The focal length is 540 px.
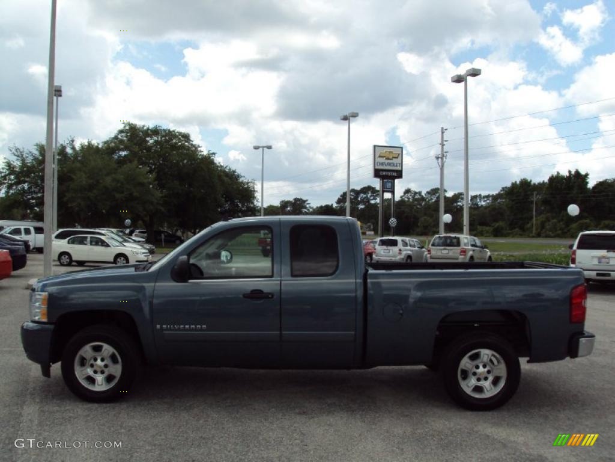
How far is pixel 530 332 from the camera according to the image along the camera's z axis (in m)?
5.18

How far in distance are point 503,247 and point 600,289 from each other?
35741 mm

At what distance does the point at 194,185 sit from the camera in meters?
52.2

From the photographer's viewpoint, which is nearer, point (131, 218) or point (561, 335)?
point (561, 335)

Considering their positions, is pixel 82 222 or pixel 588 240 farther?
pixel 82 222

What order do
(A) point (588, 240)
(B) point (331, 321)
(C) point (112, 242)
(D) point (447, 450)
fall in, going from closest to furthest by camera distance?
(D) point (447, 450) → (B) point (331, 321) → (A) point (588, 240) → (C) point (112, 242)

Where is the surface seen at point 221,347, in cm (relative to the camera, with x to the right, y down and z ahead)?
(-82, 110, 513)

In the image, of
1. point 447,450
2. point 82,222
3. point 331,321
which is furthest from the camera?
point 82,222

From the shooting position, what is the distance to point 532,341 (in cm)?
519

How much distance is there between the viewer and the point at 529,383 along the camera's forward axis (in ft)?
20.5

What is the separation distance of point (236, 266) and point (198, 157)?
48816 millimetres

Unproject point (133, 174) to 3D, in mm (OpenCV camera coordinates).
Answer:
(-12744, -4102, 39594)

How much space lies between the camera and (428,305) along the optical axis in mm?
5090

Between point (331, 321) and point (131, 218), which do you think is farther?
point (131, 218)

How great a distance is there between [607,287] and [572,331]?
46.8 ft

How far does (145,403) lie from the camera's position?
5.28 metres

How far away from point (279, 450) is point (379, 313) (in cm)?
155

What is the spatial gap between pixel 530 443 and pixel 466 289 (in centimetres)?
140

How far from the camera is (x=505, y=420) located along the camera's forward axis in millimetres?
4988

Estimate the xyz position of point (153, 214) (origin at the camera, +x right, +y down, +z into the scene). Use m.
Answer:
(-13.58, -1.46, 47.78)

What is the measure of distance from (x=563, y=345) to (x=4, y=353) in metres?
6.88

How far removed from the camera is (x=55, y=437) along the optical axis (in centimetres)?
442

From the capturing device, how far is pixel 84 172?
3778cm
